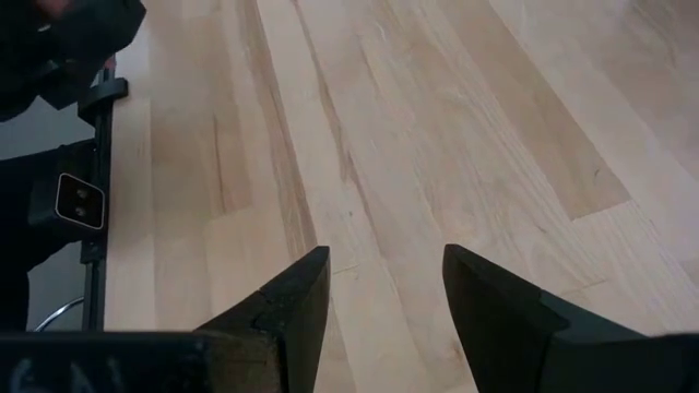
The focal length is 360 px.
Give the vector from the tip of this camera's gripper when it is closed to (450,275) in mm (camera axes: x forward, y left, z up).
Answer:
(-10, -18, -3)

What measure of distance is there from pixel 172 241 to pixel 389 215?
0.189 meters

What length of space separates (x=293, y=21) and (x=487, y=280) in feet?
1.313

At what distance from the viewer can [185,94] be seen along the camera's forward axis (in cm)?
37.8

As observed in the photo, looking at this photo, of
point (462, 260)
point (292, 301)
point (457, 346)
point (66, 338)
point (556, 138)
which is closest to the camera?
point (66, 338)

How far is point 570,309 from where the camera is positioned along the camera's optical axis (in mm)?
65

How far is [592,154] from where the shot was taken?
277mm

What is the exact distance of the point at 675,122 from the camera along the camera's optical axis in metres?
0.278

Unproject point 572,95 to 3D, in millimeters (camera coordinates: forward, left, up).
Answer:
(302, -192, 89)

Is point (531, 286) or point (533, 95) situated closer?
point (531, 286)

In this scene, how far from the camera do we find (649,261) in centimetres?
23.9

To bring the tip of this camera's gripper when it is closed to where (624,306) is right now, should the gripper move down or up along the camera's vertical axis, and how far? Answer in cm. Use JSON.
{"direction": "down", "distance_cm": 5.2}

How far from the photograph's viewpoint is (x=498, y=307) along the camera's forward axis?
73 mm

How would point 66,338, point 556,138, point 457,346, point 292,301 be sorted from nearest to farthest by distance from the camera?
point 66,338 → point 292,301 → point 457,346 → point 556,138

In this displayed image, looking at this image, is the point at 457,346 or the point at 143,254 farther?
the point at 143,254

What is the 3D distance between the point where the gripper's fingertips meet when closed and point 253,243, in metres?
0.204

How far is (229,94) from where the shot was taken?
367 mm

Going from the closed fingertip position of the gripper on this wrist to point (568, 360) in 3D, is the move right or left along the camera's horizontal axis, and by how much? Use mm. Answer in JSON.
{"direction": "right", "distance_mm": 23}

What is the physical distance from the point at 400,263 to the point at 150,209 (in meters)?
0.232

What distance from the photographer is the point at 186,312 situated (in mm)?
276

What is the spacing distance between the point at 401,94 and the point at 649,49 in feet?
0.723

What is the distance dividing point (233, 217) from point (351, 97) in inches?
6.17

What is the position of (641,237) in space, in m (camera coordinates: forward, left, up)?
(0.246, -0.205, -0.027)

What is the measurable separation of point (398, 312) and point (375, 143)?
0.145 meters

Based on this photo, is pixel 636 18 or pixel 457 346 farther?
pixel 636 18

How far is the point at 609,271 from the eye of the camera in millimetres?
240

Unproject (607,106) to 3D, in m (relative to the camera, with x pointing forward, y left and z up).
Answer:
(0.293, -0.216, 0.077)
